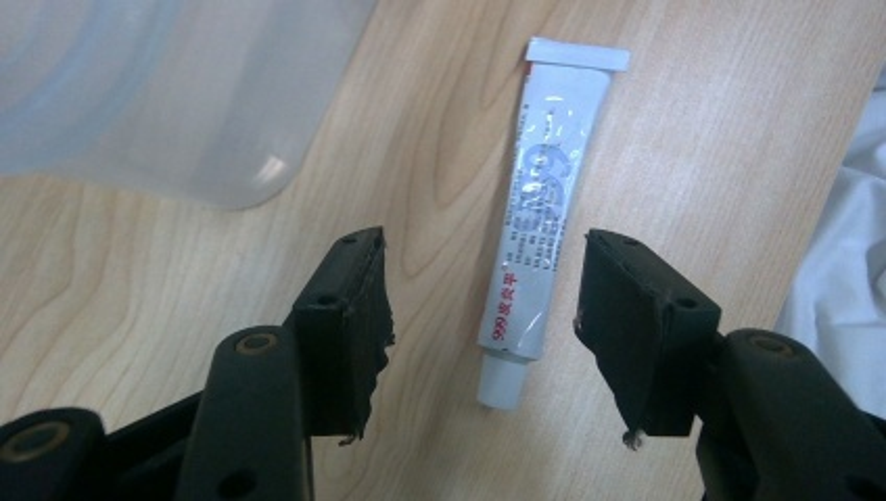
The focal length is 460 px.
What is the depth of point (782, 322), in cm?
17.2
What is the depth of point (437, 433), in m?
0.16
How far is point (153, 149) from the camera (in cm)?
9.7
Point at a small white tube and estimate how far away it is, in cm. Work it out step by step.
Position in the image: (533, 203)
Edge pixels: (479, 384), (580, 46)
Span in pixels = sqrt((580 - 479)^2 + (384 - 46)^2) = 353 px
Actual span ≈ 12.1 cm
Depth = focal length * actual span / span in pixels = 460 * 12.1 / 353 = 15.8 cm
